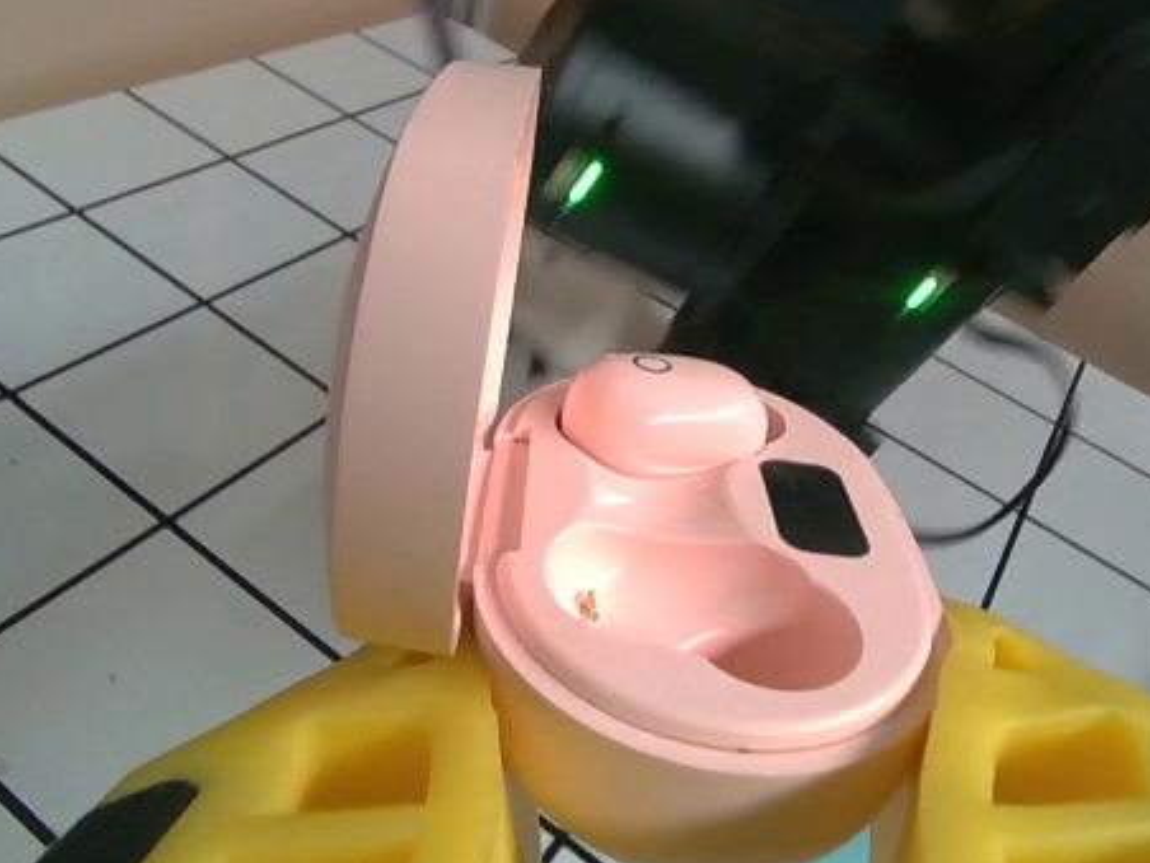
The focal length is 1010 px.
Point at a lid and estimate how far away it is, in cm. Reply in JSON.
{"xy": [436, 266], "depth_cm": 7.6}
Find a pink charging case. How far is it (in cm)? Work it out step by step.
Pixel: (685, 571)
Edge pixels: (358, 255), (853, 833)
Size in the image = √((853 - 358)² + (833 - 255)²) = 761 px
Real size ≈ 5.7 cm
Distance from the camera = focal length × real size / size in the image = 1010 × 5.7 / 761 = 7.6 cm
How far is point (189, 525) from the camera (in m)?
0.41
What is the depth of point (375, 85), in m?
0.73
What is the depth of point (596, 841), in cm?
7.6
